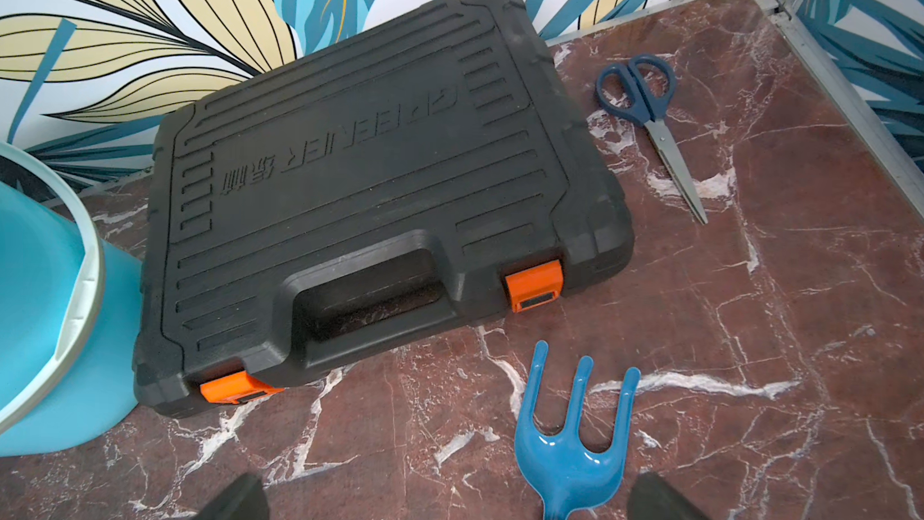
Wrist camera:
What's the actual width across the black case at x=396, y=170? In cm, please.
35.4 cm
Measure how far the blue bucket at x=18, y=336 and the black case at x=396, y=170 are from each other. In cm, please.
26.3 cm
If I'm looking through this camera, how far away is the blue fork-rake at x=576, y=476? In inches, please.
9.9 in
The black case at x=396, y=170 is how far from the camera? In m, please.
0.285 m
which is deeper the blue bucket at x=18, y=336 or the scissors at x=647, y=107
the scissors
